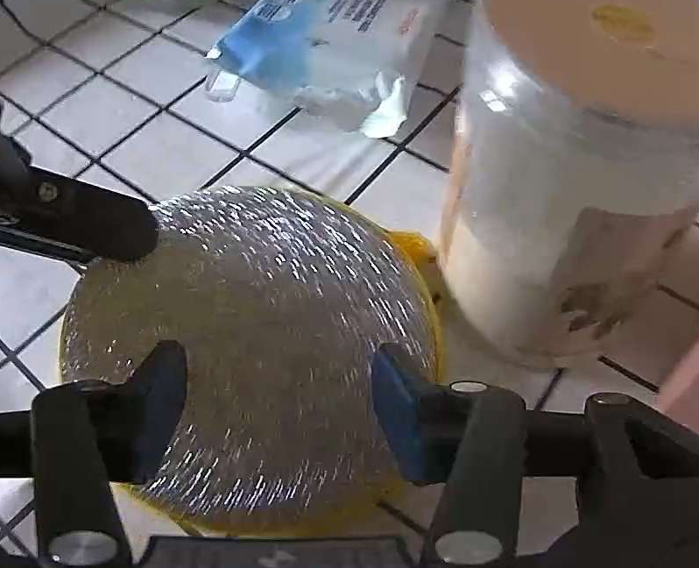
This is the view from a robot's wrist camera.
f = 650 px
Input: Depth check: is point 139,472 in front of point 533,304 from the camera's point of view?
Output: yes
Input: Distance from camera to point 206,2: does it exceed 60 cm?
Output: no
Input: How far is point 162,285 from where the picture was taken? Measure in centimeters.
Output: 15.8 cm
Input: Please identify which of point 609,358 and point 17,132 is nearest the camera.
Output: point 609,358
Input: Estimate the camera's range to point 546,21. Measure in centimeters.
Output: 13.5 cm
